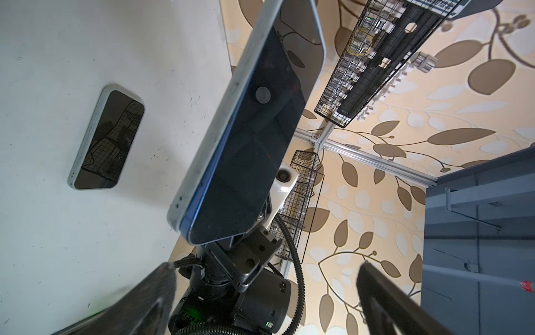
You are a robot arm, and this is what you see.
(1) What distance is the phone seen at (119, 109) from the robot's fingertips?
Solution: 32.8 centimeters
